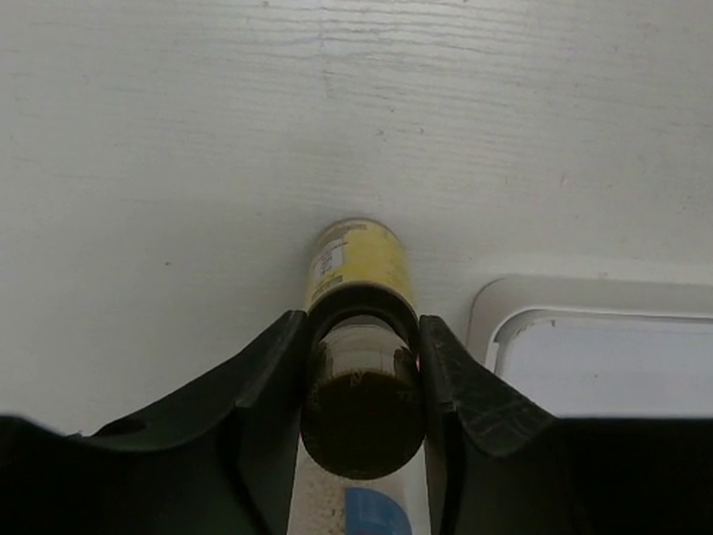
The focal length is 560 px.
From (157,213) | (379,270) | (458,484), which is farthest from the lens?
(157,213)

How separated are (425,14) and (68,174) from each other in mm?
174

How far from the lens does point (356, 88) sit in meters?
0.247

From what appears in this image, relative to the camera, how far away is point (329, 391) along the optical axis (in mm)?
120

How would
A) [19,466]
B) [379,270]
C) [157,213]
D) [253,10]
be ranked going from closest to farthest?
[19,466], [379,270], [253,10], [157,213]

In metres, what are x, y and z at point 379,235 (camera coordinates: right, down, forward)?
(0.010, -0.014, 0.232)

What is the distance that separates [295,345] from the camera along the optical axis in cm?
12.9

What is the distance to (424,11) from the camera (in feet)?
0.788

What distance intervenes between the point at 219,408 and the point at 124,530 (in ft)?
0.096

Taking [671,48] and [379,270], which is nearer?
[379,270]

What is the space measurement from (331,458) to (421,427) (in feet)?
0.070

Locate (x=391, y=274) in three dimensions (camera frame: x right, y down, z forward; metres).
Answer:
(0.012, 0.002, 0.183)

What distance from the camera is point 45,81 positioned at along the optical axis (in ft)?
0.795

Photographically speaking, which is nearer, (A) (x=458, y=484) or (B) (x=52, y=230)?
(A) (x=458, y=484)

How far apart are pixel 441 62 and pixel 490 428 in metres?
0.208

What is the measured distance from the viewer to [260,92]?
0.809 ft

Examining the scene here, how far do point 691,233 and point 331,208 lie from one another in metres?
0.181

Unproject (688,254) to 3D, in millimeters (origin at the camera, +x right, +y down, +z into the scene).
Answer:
(169, -6, 273)

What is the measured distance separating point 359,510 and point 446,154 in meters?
0.164

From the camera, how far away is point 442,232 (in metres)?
0.266

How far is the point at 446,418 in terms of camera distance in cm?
8.3

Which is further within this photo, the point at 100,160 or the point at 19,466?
the point at 100,160

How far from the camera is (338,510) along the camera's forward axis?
0.242 meters
